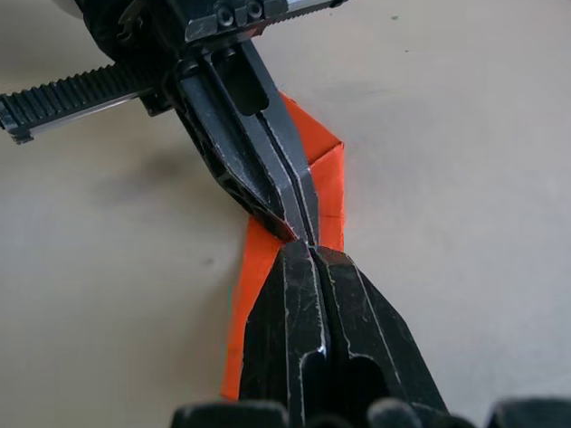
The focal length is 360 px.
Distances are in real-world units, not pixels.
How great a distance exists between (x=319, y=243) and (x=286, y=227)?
0.016m

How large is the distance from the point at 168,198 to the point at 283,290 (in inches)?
3.40

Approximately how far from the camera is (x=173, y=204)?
5.44 inches

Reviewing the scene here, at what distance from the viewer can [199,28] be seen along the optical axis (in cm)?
9.4

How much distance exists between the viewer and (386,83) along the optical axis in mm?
187

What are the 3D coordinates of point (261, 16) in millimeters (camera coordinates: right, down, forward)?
(-7, -60, 106)

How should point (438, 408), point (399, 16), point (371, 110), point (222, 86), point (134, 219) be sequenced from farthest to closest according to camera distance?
point (399, 16) > point (371, 110) > point (134, 219) > point (222, 86) > point (438, 408)

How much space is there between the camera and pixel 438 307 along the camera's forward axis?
0.407 ft

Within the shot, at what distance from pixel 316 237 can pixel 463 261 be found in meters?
0.059

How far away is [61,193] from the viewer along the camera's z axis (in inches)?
5.39

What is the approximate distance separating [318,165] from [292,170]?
0.076 feet

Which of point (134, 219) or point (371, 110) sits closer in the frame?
point (134, 219)

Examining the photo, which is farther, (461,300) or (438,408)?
(461,300)

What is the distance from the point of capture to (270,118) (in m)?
0.116

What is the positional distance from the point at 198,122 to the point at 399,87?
123 millimetres

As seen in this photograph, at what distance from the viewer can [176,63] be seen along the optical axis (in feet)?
0.345

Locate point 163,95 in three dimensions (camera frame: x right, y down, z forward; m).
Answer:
(-0.042, -0.041, 0.122)

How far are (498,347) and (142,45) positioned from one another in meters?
0.157

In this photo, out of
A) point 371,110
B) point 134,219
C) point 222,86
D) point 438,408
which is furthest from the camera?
point 371,110

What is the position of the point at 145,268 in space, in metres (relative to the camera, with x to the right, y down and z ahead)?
(-0.050, 0.019, 0.126)

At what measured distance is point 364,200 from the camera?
145 millimetres

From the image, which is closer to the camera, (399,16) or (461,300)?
(461,300)

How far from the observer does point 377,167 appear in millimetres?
155
